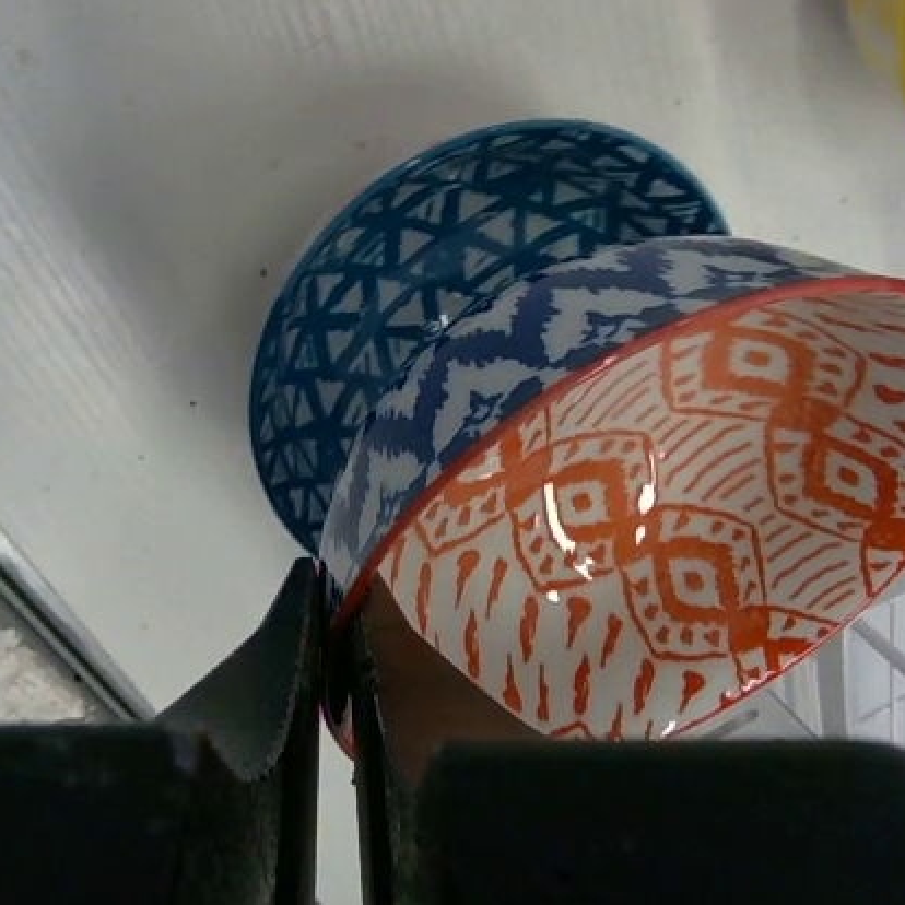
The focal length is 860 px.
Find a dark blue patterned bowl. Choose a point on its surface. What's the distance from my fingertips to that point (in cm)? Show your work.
Where the fingertips would meet: pixel (339, 554), depth: about 14.9 cm
Dark blue patterned bowl: pixel (501, 202), depth: about 17.7 cm
Forward = object depth - fingertip depth = 17.7 - 14.9 = 2.8 cm
Right of the fingertips: about 3.3 cm
Down from the fingertips: about -6.9 cm
Distance = sqrt(forward^2 + right^2 + down^2) = sqrt(2.8^2 + 3.3^2 + (-6.9)^2) = 8.1 cm
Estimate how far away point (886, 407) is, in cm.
15.4
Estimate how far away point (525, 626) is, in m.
0.18
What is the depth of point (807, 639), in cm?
17.4
